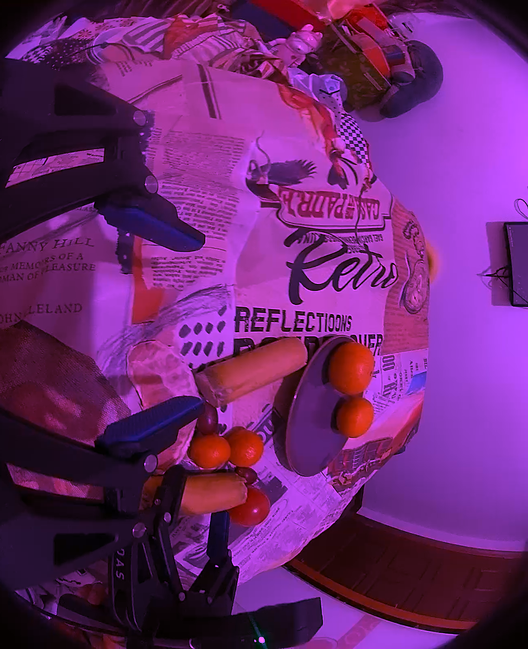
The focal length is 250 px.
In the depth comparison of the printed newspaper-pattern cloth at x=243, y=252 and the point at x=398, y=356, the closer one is the printed newspaper-pattern cloth at x=243, y=252.
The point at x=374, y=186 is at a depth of 13.6 inches.
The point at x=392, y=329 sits 18.4 inches from the camera.
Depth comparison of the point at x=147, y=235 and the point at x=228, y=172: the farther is the point at x=228, y=172.
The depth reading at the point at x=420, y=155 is 35.7 inches.
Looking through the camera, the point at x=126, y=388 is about 5.9 inches away.
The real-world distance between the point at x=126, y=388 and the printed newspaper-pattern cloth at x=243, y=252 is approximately 6.0 inches.
